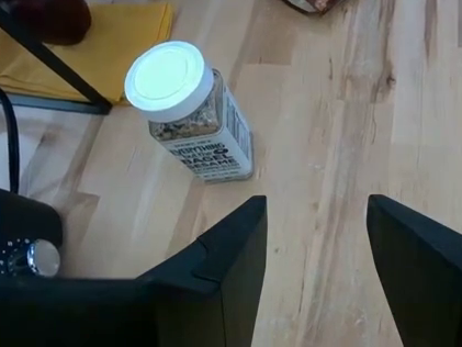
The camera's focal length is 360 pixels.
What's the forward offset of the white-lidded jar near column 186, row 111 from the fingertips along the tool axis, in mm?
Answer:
84 mm
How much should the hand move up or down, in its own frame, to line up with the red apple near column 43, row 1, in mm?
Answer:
up 75 mm
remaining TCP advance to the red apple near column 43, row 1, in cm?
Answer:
24.5 cm
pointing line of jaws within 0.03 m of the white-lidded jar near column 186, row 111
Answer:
no
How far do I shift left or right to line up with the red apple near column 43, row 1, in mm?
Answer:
left 220 mm
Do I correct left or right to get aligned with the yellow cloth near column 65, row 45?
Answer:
left
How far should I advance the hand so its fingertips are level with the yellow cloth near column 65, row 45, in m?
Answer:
0.285 m
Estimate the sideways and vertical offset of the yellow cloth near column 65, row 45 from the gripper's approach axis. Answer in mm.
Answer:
left 231 mm / up 35 mm
